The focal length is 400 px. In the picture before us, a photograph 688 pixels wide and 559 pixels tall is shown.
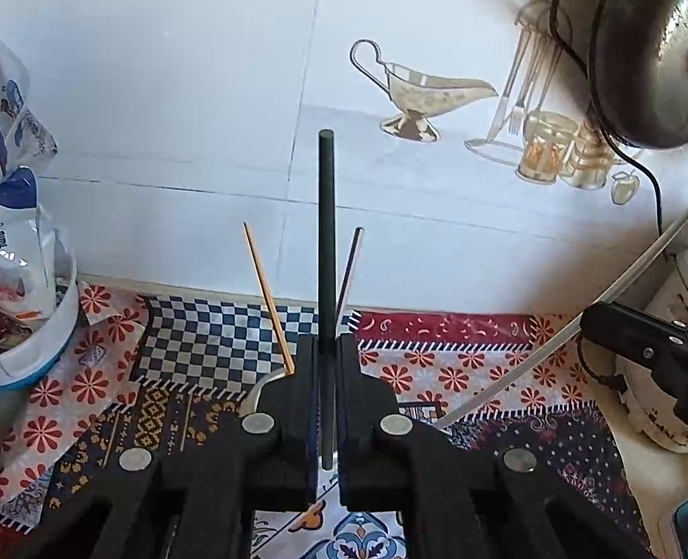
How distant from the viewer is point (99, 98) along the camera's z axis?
0.28 meters

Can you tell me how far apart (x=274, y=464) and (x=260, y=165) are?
308 millimetres

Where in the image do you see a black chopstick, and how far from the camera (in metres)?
(326, 231), 0.139 metres

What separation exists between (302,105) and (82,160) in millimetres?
224

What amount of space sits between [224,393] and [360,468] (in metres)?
0.35

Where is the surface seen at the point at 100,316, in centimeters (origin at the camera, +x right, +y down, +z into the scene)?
(-24.1, 4.2, 34.2)

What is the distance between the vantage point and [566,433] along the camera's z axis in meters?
0.42

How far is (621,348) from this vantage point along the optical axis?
141 mm

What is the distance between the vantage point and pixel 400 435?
7.7 cm

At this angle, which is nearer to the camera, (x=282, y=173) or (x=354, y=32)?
(x=354, y=32)

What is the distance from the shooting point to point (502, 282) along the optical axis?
46.4cm

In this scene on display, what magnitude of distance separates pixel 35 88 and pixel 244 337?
355 mm

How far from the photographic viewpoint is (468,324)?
48.8 centimetres

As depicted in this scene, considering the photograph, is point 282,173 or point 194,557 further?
point 282,173

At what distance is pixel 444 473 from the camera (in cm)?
6.7

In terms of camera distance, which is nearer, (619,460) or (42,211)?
(42,211)

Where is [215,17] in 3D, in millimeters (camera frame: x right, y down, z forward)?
(-99, -203, 249)

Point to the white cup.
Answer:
[267,384]

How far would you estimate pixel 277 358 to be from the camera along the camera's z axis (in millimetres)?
440
